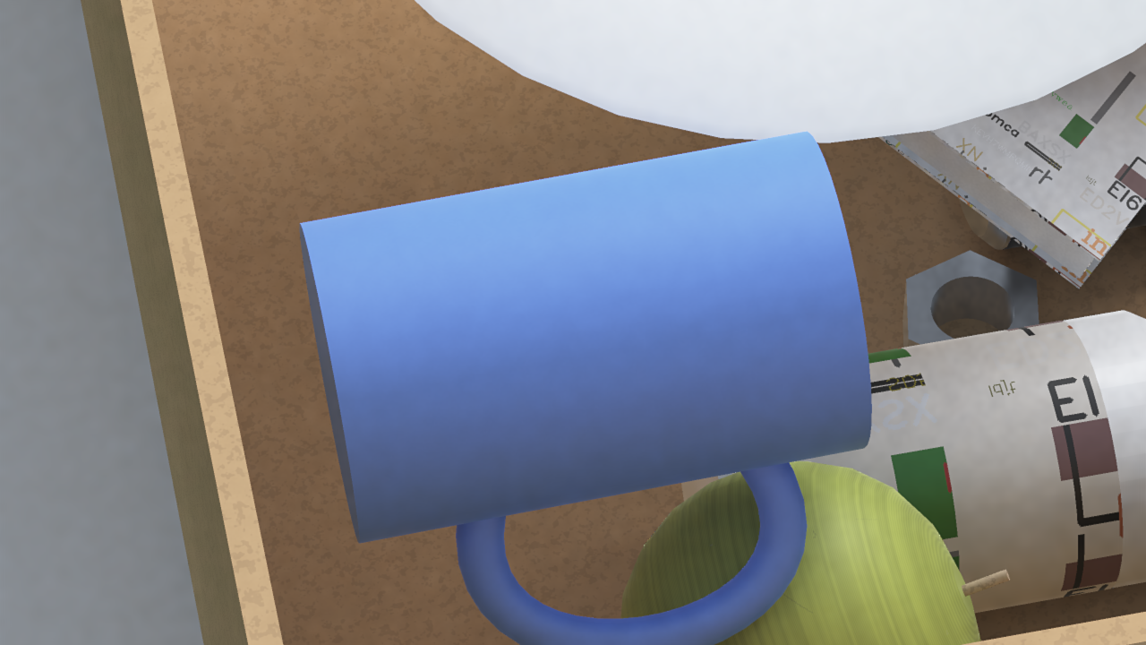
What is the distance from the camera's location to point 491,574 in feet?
3.092

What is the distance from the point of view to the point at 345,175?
3.828 ft

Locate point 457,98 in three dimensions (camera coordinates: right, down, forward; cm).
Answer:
(-3.0, -5.8, 118.2)

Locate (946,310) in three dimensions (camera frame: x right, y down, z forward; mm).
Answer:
(93, -3, 1133)

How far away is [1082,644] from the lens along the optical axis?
819mm

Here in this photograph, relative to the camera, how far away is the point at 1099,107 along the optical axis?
1102 mm

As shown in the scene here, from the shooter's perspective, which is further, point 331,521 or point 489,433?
point 331,521

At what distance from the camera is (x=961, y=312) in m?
1.135

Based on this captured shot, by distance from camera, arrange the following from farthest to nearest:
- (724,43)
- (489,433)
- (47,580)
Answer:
1. (47,580)
2. (724,43)
3. (489,433)

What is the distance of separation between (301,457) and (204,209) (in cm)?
8.3

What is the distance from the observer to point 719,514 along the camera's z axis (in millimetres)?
975

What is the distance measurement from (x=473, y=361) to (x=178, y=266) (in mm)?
69

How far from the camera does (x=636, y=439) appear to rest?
92.0cm

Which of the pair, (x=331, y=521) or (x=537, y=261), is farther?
(x=331, y=521)

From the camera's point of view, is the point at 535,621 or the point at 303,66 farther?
the point at 303,66

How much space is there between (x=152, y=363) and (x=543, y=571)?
109mm

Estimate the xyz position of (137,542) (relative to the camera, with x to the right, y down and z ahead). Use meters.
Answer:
(-0.105, 0.053, 1.101)

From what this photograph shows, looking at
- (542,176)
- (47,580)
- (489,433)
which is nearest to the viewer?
(489,433)

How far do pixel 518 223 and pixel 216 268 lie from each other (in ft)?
0.792

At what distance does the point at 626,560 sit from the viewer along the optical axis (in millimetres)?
1094

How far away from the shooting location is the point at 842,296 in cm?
91.5

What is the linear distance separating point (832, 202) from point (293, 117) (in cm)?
28.8

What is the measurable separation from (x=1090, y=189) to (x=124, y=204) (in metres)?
0.238
